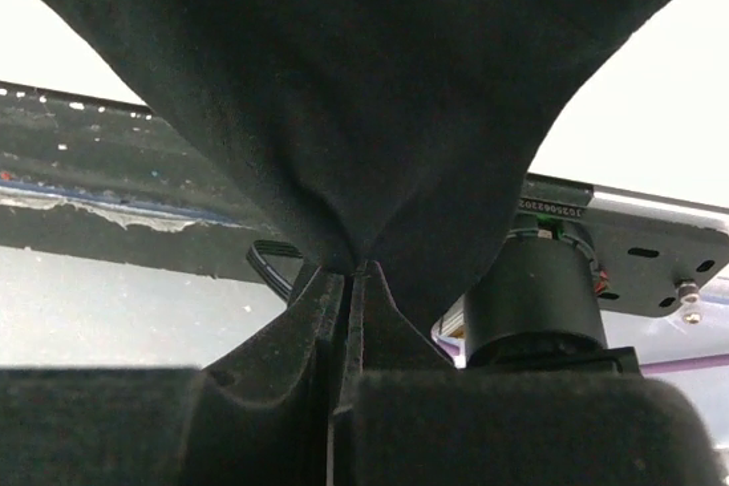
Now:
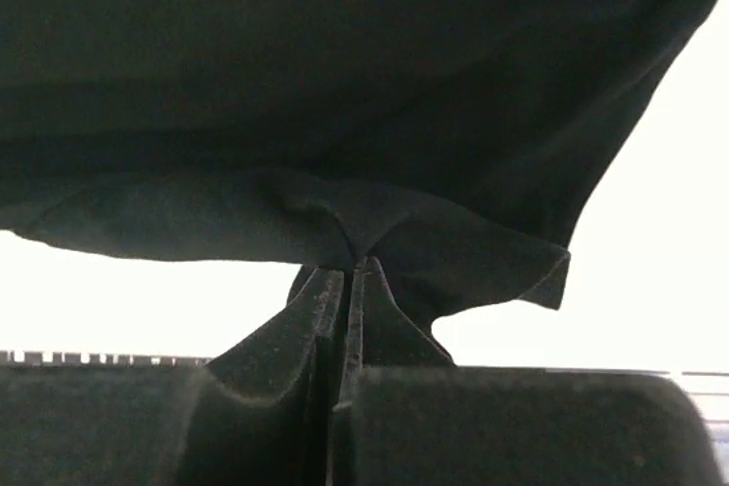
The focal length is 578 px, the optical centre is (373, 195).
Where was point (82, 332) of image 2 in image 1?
out of view
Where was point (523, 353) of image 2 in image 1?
[575, 160]
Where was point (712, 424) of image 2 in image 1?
out of view
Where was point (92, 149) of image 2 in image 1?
out of view
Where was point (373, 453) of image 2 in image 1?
on the gripper
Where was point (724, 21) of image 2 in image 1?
out of view
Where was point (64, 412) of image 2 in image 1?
on the gripper
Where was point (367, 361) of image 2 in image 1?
on the gripper
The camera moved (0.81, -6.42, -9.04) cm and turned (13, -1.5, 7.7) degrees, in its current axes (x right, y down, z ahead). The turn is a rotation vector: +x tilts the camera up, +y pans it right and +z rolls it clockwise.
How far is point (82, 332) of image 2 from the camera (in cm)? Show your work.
Same point in image 1: out of view, so can't triangulate
Depth by eye ≈ 32.8 cm
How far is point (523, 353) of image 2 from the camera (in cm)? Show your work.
Same point in image 1: (575, 160)
Lens distortion: small
With the camera's turn undone = (575, 160) rotated by (-13, 1.5, -7.7) degrees = (596, 263)
Shift in y = 263 − 353 = -90 px
Pixels from centre = 263 − 195 = 68 px
Depth = (focal length × move down − pixels from centre × move ahead) ÷ shift = (578 × (-6.42) − 68 × (-9.04)) ÷ (-90) = (-3710.76 − (-614.72)) ÷ (-90) = -3096.04 ÷ (-90) = 34.4 cm
